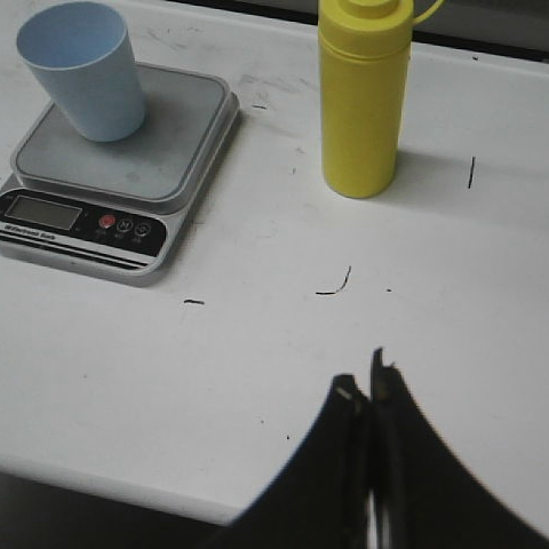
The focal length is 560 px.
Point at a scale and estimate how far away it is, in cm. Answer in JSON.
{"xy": [103, 211], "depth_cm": 44.2}
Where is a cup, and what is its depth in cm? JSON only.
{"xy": [72, 45], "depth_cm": 43.2}
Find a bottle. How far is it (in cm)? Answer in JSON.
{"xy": [365, 34], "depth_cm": 35.1}
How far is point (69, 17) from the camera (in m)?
0.42
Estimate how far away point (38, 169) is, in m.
0.44
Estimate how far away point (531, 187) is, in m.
0.50
